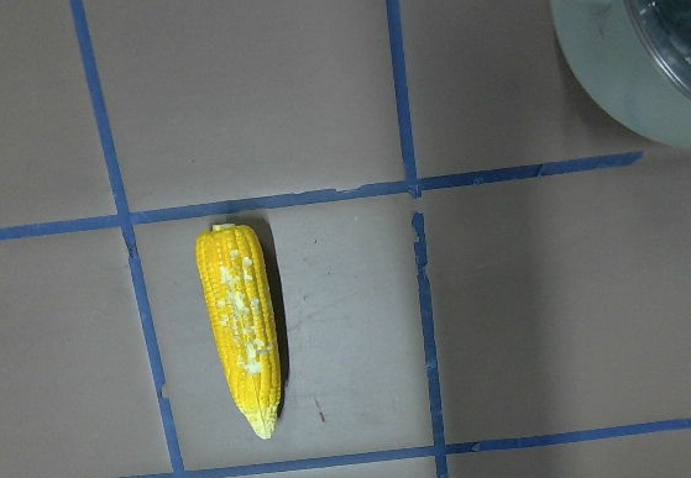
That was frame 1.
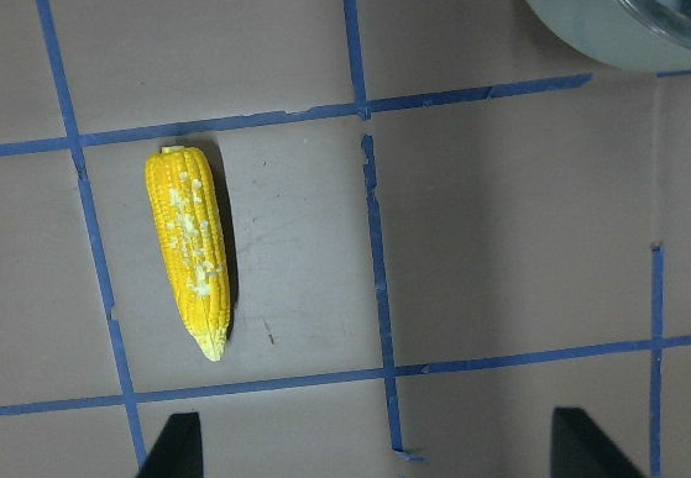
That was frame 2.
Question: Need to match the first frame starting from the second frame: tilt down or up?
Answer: Up.

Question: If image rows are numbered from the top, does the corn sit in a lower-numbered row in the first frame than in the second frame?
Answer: No.

